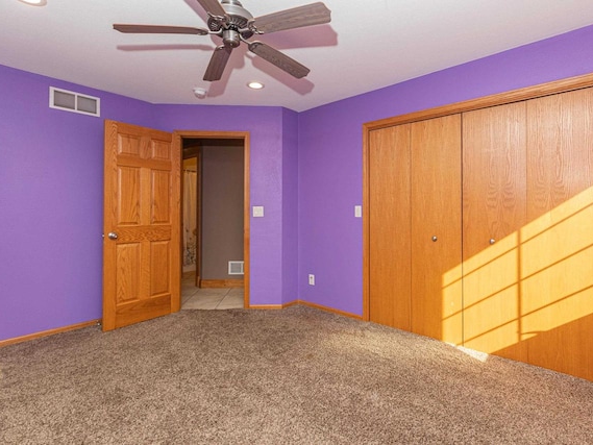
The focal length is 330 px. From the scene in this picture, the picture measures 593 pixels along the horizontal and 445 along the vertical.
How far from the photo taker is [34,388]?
2139mm

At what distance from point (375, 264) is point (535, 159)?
1.61m

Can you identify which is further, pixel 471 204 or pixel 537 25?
pixel 471 204

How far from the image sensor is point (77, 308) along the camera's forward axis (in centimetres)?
328

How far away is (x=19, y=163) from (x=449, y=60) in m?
3.73

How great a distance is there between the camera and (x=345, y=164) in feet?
11.7

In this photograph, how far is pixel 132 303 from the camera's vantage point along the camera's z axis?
3368 millimetres

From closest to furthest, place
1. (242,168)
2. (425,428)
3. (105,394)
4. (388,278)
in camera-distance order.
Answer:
1. (425,428)
2. (105,394)
3. (388,278)
4. (242,168)

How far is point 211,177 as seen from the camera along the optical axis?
16.9 ft

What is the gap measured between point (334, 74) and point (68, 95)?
250cm

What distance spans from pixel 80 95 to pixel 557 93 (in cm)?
404

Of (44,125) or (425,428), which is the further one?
(44,125)

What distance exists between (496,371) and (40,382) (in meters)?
3.09

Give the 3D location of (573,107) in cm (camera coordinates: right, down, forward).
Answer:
(189, -78, 219)

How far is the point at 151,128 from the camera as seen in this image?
11.9ft

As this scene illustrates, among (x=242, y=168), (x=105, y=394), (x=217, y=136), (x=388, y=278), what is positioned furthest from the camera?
(x=242, y=168)

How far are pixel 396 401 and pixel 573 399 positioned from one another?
107 cm

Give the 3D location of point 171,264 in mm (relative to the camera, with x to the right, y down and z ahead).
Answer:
(-1381, 462, 3701)

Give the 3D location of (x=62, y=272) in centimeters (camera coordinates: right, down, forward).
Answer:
(-220, 47, 318)

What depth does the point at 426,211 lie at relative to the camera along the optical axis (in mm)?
2924

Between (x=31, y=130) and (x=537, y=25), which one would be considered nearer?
(x=537, y=25)

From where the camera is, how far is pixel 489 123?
2.57 meters

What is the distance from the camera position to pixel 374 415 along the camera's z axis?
1801mm
